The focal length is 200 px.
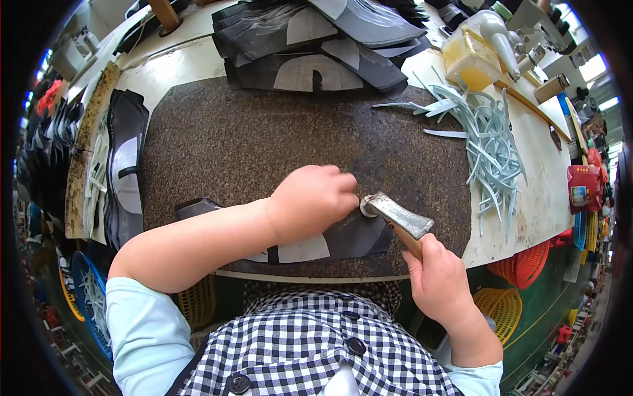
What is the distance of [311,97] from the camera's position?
304 millimetres

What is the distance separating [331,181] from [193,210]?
0.217m

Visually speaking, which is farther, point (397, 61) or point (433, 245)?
point (397, 61)

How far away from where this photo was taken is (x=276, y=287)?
1.116ft

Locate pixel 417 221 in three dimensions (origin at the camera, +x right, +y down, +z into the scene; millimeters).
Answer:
(79, 20, 155)

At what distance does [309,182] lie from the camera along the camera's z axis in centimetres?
21.4

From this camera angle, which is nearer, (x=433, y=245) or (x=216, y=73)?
(x=433, y=245)

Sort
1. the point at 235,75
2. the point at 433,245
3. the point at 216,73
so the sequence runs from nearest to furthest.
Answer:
the point at 433,245, the point at 235,75, the point at 216,73

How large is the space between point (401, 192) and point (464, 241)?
169mm

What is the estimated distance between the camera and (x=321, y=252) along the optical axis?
0.908 feet

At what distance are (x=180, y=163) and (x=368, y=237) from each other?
33.3cm

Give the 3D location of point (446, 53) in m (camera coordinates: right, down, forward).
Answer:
(0.306, -0.359, 0.336)

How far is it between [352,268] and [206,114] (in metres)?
0.355

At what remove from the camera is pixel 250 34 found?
0.743 feet

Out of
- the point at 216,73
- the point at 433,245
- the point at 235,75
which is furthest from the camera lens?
the point at 216,73

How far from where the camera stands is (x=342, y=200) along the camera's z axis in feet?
0.713

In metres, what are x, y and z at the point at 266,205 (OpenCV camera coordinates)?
(-0.063, 0.009, 0.217)

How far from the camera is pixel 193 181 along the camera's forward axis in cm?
28.0

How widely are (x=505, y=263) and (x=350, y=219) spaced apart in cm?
151.1

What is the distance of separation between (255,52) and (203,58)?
21.7 centimetres

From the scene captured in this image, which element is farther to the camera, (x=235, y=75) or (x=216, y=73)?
(x=216, y=73)

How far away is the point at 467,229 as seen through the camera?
0.307 meters

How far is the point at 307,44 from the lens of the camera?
0.227m
